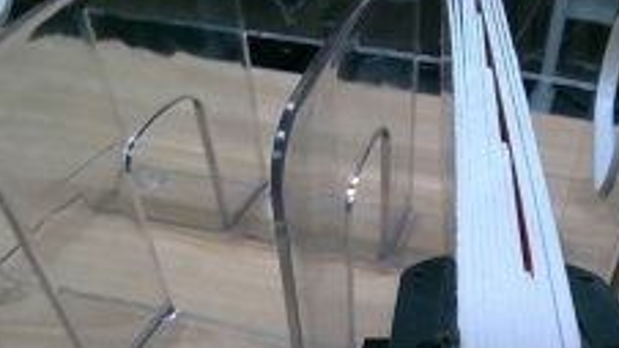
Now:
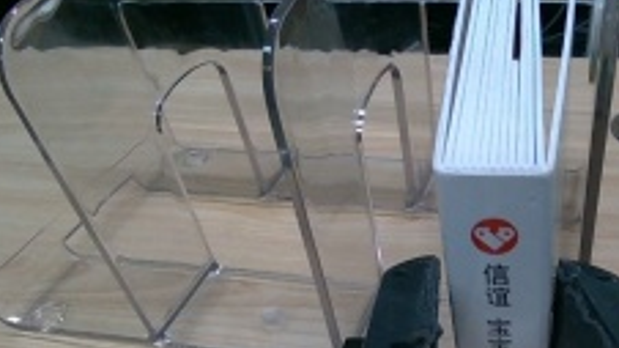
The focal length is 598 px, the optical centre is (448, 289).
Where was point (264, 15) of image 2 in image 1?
[246, 47]
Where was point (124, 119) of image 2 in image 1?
[94, 160]
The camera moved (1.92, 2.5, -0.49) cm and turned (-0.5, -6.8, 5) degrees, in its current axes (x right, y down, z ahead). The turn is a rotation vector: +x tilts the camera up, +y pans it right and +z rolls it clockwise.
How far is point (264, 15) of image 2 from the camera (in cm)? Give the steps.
Same point in image 1: (246, 47)
Lens distortion: small
Corrected for the turn = (246, 47) rotated by (0.5, 6.8, -5) degrees = (302, 64)
Disparity in y = 64 - 15 = 49 px
Pixels from centre = 64 - 289 = -225 px
Depth = (focal length · move down - pixels from centre · move ahead) / disparity = (598 · 2.5 - (-225) · (-0.49)) / 49 = (1495 - 110.25) / 49 = 1384.75 / 49 = 28.3 cm
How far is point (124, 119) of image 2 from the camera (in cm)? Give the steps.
Same point in image 1: (94, 160)
Lens distortion: small
Corrected for the turn = (94, 160) rotated by (0.5, 6.8, -5) degrees = (174, 189)
Disparity in y = 189 - 119 = 70 px
Pixels from centre = 189 - 289 = -100 px
Depth = (focal length · move down - pixels from centre · move ahead) / disparity = (598 · 2.5 - (-100) · (-0.49)) / 70 = (1495 - 49) / 70 = 1446 / 70 = 20.7 cm
